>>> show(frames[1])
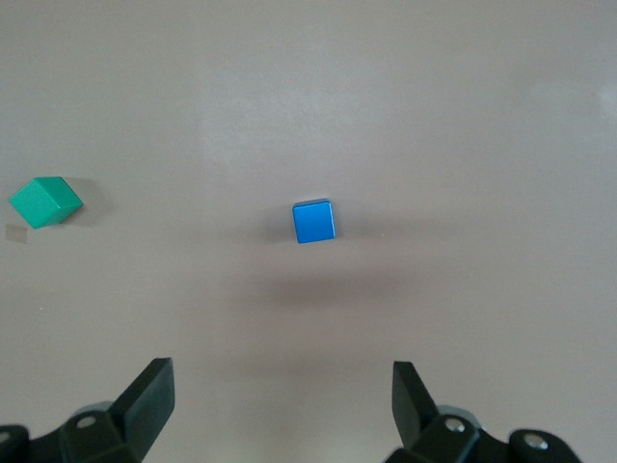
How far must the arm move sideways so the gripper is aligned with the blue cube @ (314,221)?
Right 17 mm
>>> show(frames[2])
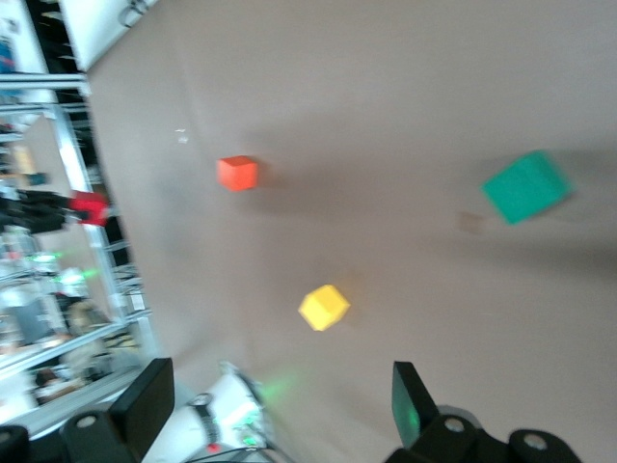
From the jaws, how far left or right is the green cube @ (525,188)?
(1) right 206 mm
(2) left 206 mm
1
